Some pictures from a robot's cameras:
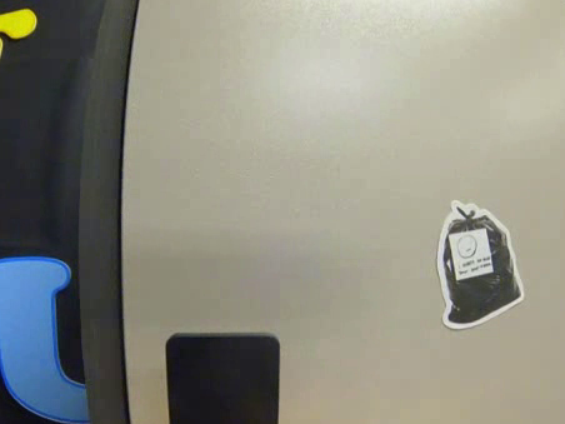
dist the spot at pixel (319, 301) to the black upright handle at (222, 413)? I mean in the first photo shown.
roughly 0.058 m
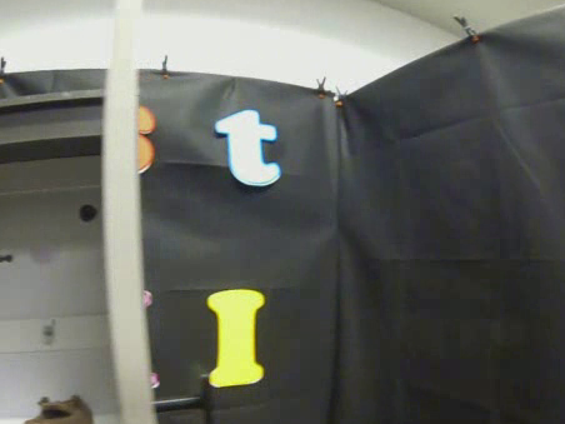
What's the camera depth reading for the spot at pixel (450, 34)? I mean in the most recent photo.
roughly 2.002 m
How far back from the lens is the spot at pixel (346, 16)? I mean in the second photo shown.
roughly 1.639 m
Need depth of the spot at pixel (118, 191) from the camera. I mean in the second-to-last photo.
roughly 0.134 m
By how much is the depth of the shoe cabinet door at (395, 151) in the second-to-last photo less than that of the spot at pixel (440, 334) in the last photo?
0.758 m
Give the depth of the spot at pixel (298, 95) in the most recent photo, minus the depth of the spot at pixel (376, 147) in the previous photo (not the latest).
1.223 m
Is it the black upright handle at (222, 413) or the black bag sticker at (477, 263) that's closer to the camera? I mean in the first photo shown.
the black upright handle
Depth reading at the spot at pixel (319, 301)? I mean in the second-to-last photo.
roughly 0.139 m
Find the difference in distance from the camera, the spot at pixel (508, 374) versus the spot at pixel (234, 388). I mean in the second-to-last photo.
roughly 0.053 m
